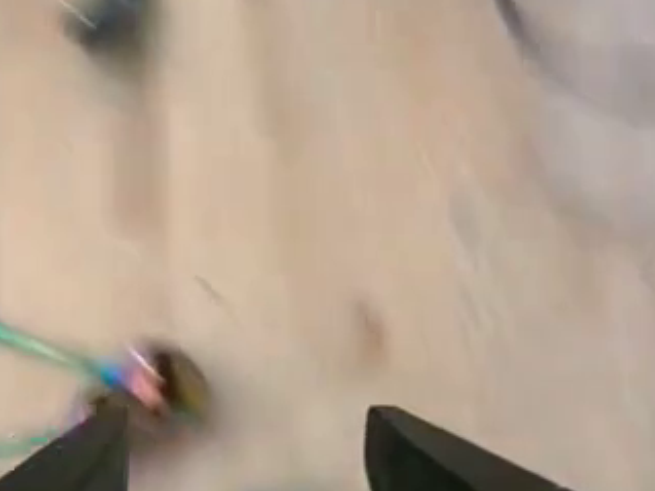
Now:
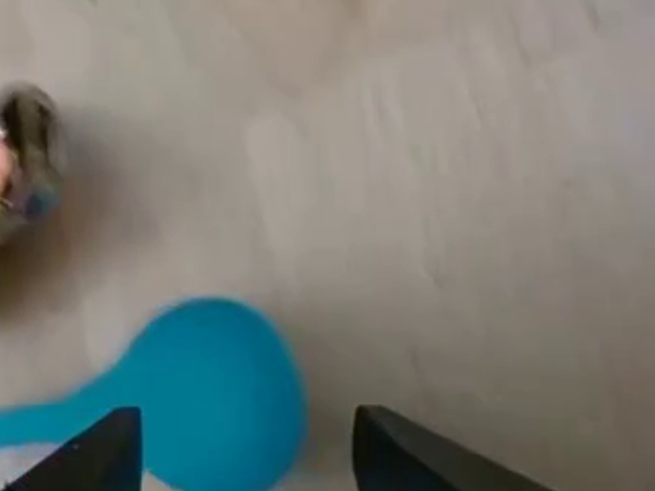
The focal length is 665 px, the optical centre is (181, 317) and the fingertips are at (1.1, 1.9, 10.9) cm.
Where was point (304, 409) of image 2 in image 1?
out of view
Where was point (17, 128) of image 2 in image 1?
[172, 378]
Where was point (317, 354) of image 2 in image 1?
out of view
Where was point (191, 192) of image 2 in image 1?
[268, 434]
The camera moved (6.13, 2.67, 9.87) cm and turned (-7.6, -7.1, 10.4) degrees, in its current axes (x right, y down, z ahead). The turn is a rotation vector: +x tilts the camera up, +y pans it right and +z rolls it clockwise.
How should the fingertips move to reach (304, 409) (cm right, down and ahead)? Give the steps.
Match in image 1: out of view, so can't triangulate
Depth by eye ≈ 11.8 cm
Right of the camera = (x − centre x) × depth ÷ focal length = (304 − 181) × 11.8 ÷ 665 = 2.2 cm
Down from the camera = (y − centre y) × depth ÷ focal length = (409 − 317) × 11.8 ÷ 665 = 1.6 cm
From the fingertips = (right, down, depth) − fingertips = (2.2, 1.6, 11.8) − (1.1, 1.9, 10.9) = (1.1, -0.3, 0.9) cm
Between the fingers? maybe
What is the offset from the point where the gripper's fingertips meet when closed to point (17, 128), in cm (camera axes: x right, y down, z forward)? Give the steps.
Match in image 1: (172, 378)
Lens distortion: small
Without the rotation = (172, 378) rotated by (7.6, 7.1, -10.4) degrees = (257, 283)
Disparity in x = 257 − 17 = 240 px
Pixels from centre = 257 − 181 = 76 px
Depth = (focal length × move right − pixels from centre × move ahead) ÷ disparity = (665 × 6.13 − 76 × 9.87) ÷ 240 = (4076.45 − 750.12) ÷ 240 = 3326.33 ÷ 240 = 13.9 cm
Right of the camera = (x − centre x) × depth ÷ focal length = (17 − 181) × 13.9 ÷ 665 = -3.4 cm
Down from the camera = (y − centre y) × depth ÷ focal length = (128 − 317) × 13.9 ÷ 665 = -4.0 cm
From the fingertips = (right, down, depth) − fingertips = (-3.4, -4.0, 13.9) − (1.1, 1.9, 10.9) = (-4.5, -5.9, 3.0) cm
Between the fingers? no
